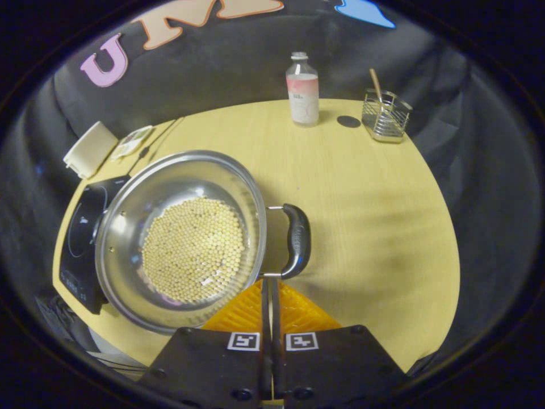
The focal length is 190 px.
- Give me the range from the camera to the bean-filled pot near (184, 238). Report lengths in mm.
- 265 millimetres.
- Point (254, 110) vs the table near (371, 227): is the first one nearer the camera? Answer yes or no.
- No.
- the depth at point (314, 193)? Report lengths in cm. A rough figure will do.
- 27 centimetres.
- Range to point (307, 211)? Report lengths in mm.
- 259 millimetres.
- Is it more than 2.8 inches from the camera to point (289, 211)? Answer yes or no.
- Yes.
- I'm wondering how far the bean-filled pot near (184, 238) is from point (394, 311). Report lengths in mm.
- 338 millimetres.
